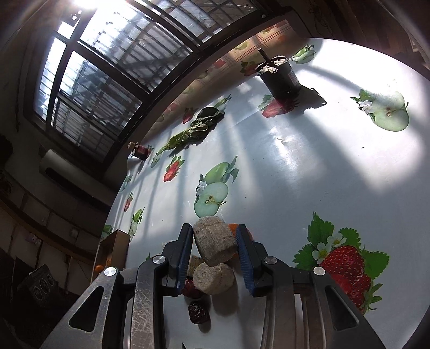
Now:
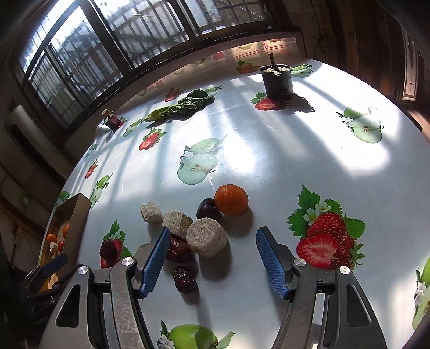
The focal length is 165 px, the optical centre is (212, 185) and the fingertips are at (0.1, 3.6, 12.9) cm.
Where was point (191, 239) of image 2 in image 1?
[196, 282]
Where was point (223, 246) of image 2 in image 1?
[230, 285]
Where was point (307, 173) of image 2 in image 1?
[320, 195]
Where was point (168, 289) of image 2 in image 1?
[184, 320]
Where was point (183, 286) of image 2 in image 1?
[195, 319]
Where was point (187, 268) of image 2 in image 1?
[200, 303]
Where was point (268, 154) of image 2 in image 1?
[278, 175]
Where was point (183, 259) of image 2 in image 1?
[196, 295]
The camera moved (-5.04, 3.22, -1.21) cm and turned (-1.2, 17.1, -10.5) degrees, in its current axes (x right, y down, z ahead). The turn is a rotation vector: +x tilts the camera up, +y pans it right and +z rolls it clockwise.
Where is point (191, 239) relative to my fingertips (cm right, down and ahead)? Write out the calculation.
Same point in image 1: (196, 282)
Lens distortion: noticeable, but triangulation still works here
Corrected for the turn = (196, 282) rotated by (1.2, -17.1, 10.5) degrees = (125, 277)
Shift in x = 125 - 191 = -66 px
Pixels from centre = 125 - 212 = -87 px
Depth = (focal length × move right - pixels from centre × move ahead) / shift = (165 × (-5.04) - (-87) × (-1.21)) / (-66) = (-831.6 - 105.27) / (-66) = -936.87 / (-66) = 14.2 cm
Right of the camera ≈ -1.9 cm
Down from the camera ≈ 4.9 cm
From the fingertips = (right, down, depth) - fingertips = (-1.9, 4.9, 14.2) - (0.1, 3.6, 12.9) = (-2.0, 1.3, 1.3) cm
Would the fingertips close on that exact spot? maybe
